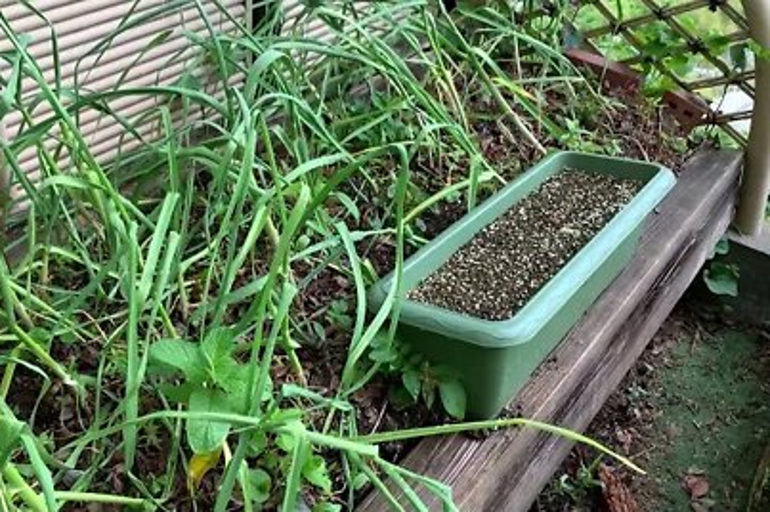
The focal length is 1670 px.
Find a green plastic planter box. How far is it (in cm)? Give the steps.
Position in the image: (545, 314)
Opposite edges: (430, 360), (663, 169)
Size in the image = √((663 - 430)² + (360 - 169)²) = 301 px
True size ≈ 47.3 cm
Depth = focal length × true size / size in the image = 1670 × 47.3 / 301 = 262.4 cm
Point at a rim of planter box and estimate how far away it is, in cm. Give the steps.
Position in the image: (547, 293)
Opposite edges: (406, 323), (673, 182)
Size in the image = √((673 - 406)² + (323 - 182)²) = 302 px
True size ≈ 47.7 cm
Depth = focal length × true size / size in the image = 1670 × 47.7 / 302 = 263.8 cm
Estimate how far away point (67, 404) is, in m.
2.455
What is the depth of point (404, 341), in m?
2.635
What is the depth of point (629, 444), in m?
3.626
